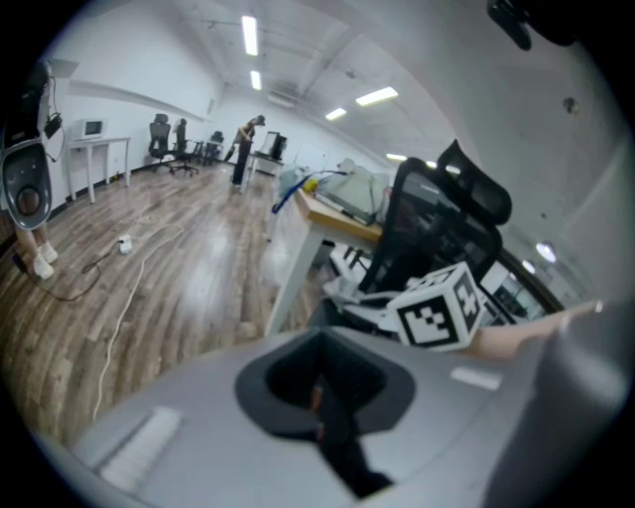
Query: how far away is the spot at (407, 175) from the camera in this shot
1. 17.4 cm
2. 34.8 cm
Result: 2
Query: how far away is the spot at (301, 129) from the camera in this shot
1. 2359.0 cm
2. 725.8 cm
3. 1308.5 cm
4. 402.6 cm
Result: 4
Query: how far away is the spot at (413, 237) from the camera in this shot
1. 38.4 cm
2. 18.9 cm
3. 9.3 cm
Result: 1
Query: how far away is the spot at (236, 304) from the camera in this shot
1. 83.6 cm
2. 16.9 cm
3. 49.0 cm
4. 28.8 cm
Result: 1
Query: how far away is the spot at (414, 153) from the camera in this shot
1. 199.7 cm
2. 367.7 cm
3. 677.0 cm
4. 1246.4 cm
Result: 2
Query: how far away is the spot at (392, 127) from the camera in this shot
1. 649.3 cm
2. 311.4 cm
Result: 2
